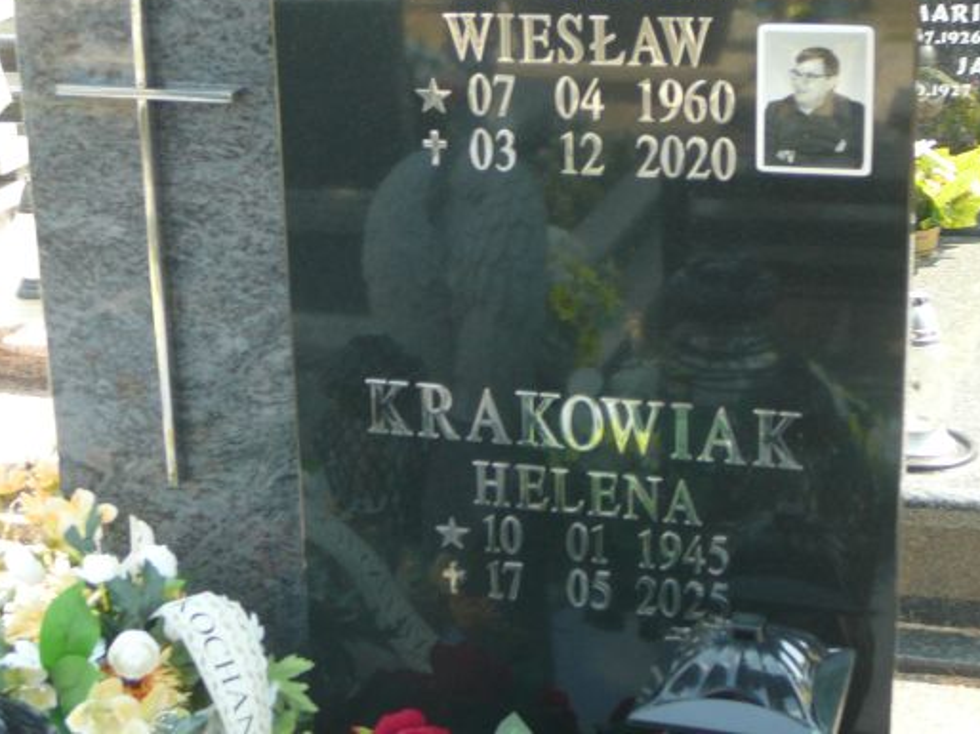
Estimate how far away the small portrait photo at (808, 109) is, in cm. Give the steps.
Edge pixels: (815, 23), (815, 175)
Real span ≈ 12.2 cm
Span in the image = 175 - 23 = 152 px
Focal length ≈ 1830 px
Depth = focal length · real span / span in the image = 1830 · 12.2 / 152 = 146.9 cm
